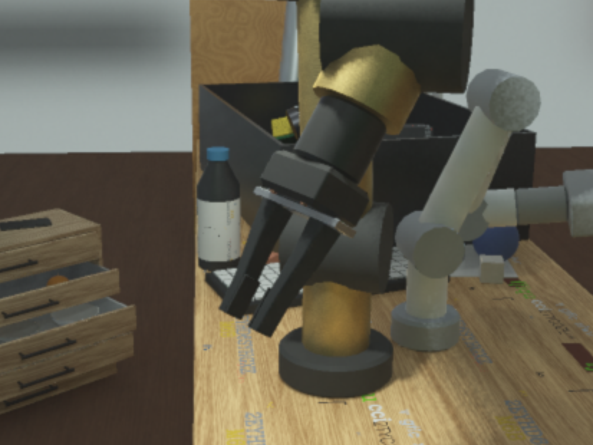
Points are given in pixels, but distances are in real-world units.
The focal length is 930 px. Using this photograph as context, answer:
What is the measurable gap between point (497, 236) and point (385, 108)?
69.7cm

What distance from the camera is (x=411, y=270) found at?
1.035m

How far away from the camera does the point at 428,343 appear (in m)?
1.029

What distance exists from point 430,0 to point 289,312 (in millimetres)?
596

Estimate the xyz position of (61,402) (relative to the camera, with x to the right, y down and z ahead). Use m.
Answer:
(-0.690, 0.528, 2.765)

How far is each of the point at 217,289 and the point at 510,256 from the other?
421 millimetres

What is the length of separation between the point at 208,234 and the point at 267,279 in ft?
0.385

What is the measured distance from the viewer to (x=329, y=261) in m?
0.903

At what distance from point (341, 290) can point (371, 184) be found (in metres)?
0.110

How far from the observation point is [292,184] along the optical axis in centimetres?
64.0

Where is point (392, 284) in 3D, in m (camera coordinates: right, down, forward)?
(0.125, 0.081, 1.207)

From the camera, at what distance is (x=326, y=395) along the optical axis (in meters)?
0.927

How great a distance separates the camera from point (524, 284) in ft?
4.080

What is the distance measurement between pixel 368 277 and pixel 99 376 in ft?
6.990

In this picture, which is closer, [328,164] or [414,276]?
[328,164]

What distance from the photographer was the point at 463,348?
1048 mm

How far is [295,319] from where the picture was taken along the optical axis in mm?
1125

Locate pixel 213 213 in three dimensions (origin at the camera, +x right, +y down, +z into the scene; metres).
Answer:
(-0.113, -0.013, 1.262)

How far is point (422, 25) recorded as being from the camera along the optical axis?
0.621m
